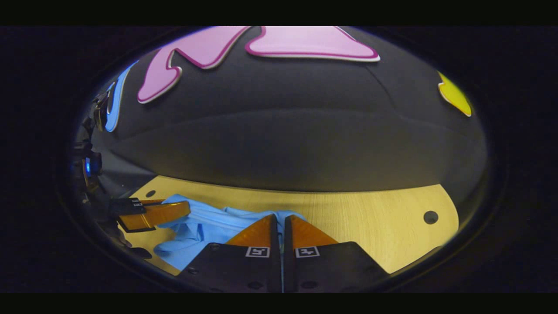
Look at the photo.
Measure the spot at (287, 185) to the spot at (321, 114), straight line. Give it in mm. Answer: 208
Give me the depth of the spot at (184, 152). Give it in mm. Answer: 265
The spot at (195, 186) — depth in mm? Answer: 400
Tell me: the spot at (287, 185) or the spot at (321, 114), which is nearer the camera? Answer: spot at (321, 114)
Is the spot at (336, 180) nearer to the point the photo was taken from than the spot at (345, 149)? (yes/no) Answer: No.
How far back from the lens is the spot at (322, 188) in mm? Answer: 307
